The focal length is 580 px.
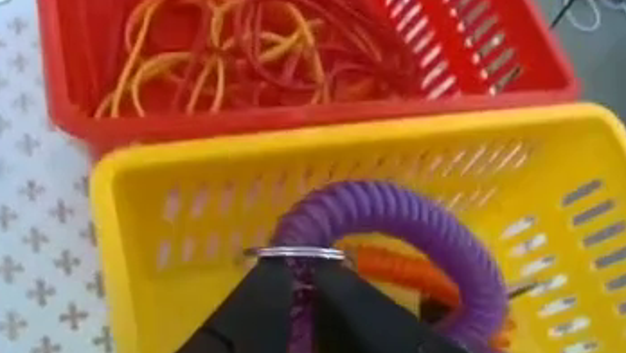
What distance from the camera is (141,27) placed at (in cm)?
20.2

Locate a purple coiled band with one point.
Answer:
[403, 218]

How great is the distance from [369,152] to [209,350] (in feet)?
0.293

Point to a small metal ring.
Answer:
[299,253]

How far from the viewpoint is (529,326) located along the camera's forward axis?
0.651 ft

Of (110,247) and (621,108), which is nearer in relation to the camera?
(110,247)

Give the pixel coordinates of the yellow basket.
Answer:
(617,299)

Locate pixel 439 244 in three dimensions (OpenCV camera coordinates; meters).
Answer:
(0.027, 0.014, 0.127)

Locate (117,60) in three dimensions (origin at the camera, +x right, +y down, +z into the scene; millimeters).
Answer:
(-66, -39, 192)

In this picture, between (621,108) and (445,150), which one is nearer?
(445,150)

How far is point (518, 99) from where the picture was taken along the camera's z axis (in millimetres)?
171

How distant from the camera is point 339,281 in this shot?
9.2cm

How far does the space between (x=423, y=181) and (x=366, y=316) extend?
0.099 m

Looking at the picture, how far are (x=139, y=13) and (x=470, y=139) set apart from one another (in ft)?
0.394

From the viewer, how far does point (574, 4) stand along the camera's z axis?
2144mm

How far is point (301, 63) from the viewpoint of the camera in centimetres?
21.6

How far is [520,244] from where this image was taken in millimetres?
204

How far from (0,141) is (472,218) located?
0.157 meters

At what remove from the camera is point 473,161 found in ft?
0.574

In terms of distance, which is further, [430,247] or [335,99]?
[335,99]
